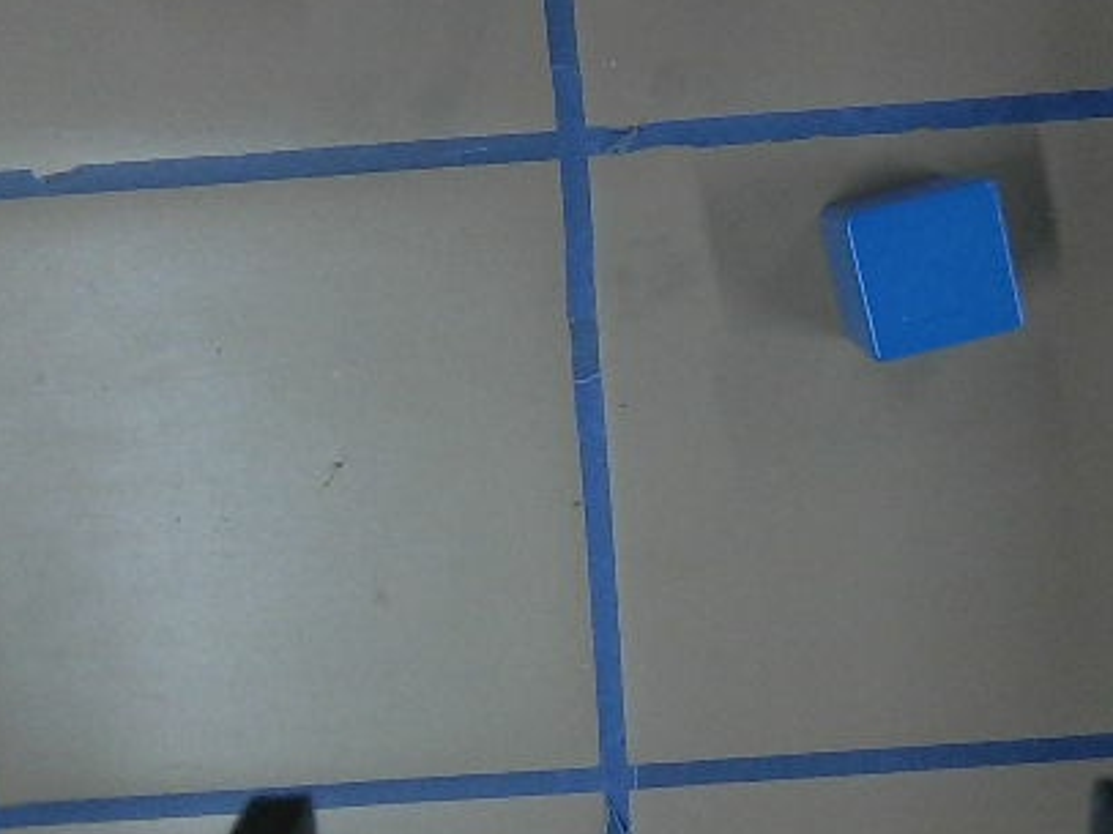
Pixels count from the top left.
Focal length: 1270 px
the blue block at (920, 261)_width: 0.056 m
